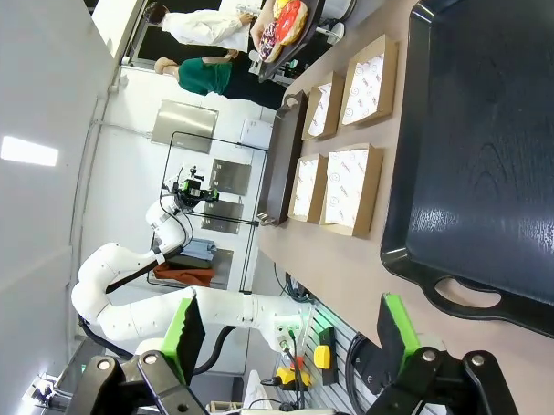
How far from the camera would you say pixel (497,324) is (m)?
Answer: 0.232 m
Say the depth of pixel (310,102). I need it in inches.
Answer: 31.0 in
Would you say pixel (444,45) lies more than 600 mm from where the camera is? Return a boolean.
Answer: false
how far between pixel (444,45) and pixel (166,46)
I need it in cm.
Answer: 439.6 cm
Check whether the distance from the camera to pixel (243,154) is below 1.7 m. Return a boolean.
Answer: false
